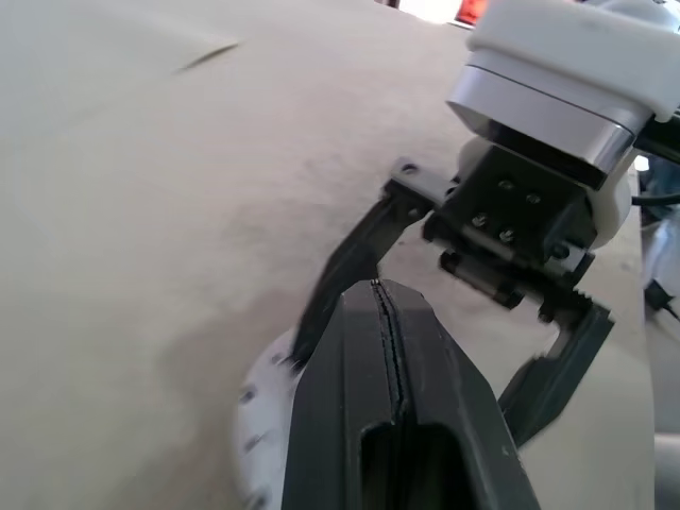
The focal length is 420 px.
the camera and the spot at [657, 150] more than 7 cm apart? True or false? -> True.
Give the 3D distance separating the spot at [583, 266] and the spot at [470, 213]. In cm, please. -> 4.1
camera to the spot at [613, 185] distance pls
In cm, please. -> 11.7
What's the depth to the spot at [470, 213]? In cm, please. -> 12.2
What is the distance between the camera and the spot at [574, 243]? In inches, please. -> 5.0
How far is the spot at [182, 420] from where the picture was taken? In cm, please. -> 15.3
